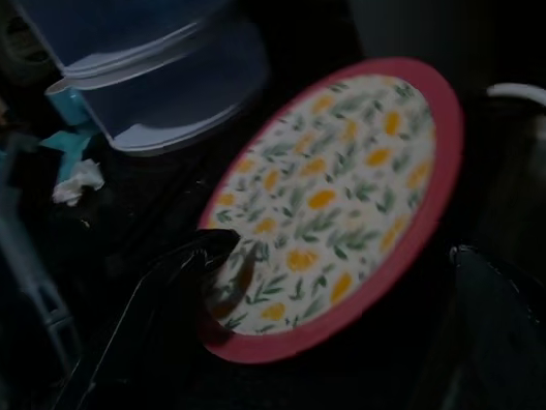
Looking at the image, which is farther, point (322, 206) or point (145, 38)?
point (145, 38)

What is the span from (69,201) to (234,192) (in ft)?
0.773

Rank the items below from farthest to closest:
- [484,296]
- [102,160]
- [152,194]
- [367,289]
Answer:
[102,160] > [152,194] > [367,289] > [484,296]

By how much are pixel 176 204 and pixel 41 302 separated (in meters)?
0.208

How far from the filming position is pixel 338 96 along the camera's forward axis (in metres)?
0.285

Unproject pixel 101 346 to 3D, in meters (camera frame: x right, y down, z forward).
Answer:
(-0.028, 0.023, 0.071)

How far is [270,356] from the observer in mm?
198

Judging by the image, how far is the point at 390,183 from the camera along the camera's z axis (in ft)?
0.692

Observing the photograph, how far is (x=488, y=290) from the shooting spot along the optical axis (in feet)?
0.283

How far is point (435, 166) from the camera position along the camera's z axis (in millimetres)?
188

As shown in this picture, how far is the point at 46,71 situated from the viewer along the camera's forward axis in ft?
2.126

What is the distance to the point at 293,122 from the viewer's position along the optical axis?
0.314 m

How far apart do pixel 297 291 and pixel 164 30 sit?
0.328m

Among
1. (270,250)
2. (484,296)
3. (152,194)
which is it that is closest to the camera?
(484,296)

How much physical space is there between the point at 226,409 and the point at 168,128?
338 mm

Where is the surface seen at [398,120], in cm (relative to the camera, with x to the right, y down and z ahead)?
(7.0, -4.7, 22.9)

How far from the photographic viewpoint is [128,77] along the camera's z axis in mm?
439

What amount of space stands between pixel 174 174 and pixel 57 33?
18.7cm

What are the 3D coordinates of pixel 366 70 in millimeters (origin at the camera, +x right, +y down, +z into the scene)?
(61, -88, 271)

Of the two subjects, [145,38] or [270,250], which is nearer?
[270,250]

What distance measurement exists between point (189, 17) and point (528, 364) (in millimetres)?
441

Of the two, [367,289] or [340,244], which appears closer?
[367,289]

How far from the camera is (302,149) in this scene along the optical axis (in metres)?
0.291
